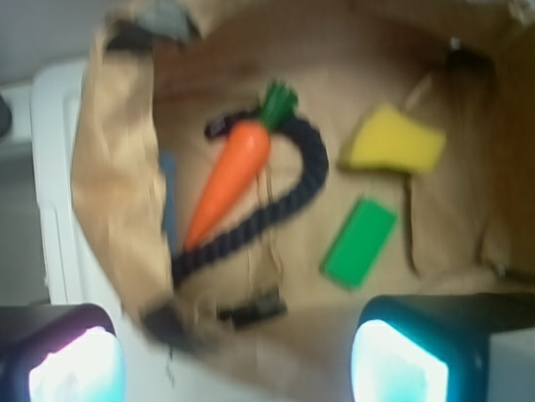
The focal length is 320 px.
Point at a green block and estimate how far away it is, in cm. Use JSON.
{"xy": [366, 229], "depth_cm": 22.3}
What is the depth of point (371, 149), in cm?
20.8
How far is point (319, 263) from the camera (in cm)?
23.4
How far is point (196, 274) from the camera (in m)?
0.23
